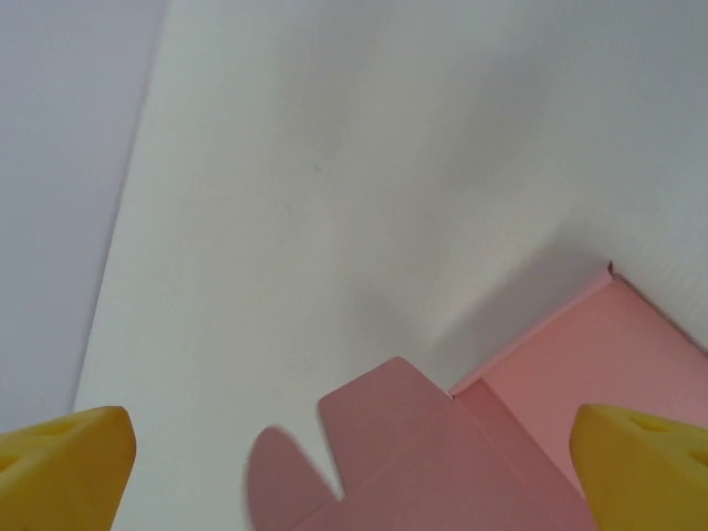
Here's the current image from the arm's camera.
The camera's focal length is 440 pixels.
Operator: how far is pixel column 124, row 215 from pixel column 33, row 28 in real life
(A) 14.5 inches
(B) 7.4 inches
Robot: (B)
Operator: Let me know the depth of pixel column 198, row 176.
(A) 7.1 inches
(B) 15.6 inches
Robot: (B)
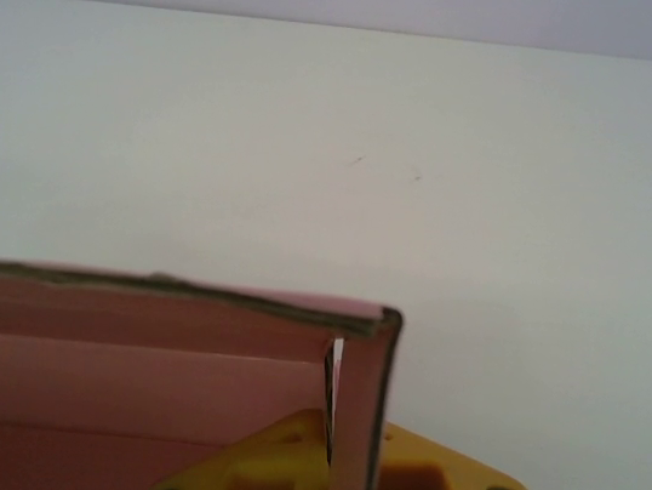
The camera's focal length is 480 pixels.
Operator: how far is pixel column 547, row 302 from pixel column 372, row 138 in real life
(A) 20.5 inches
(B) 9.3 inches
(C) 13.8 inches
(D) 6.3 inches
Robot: (D)
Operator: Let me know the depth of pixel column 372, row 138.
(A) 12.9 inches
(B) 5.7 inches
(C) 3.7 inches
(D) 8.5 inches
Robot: (A)
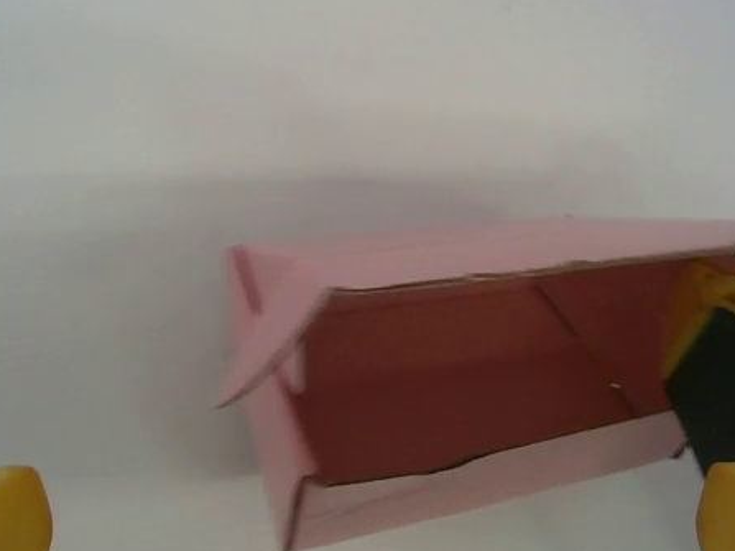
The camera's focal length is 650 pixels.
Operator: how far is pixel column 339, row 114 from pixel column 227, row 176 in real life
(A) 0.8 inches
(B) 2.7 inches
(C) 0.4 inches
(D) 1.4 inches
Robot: (B)
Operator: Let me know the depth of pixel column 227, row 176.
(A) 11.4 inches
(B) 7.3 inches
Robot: (A)
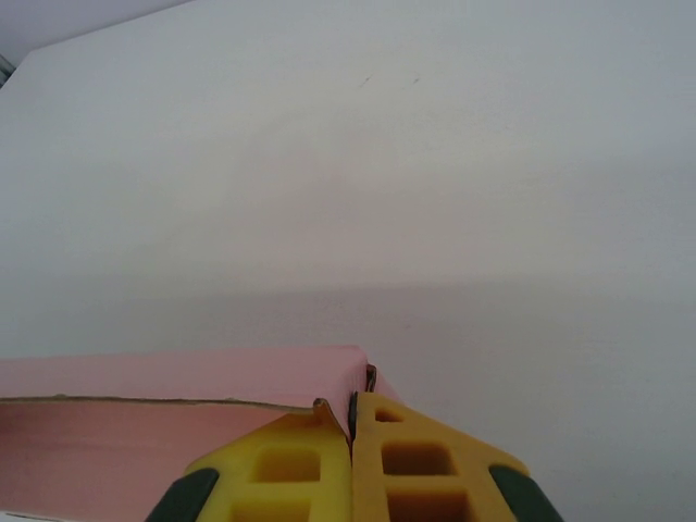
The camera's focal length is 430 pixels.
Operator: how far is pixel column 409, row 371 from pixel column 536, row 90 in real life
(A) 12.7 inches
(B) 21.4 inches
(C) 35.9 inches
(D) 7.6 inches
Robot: (D)
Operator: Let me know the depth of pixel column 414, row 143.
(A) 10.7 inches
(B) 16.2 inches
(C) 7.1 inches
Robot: (A)
